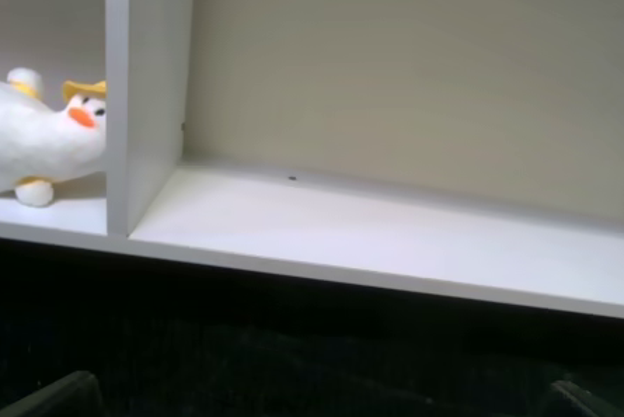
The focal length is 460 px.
**Question:** Along the approach direction, how far must the gripper still advance to reach the white duck plush? Answer in a sentence.
**Answer:** Along where the gripper points, the separation between its tips and the white duck plush is 18.4 centimeters.

**Question:** gripper to the white duck plush: go left or go right? Answer in a sentence.
**Answer:** The side of the gripper that the white duck plush is on is the left.

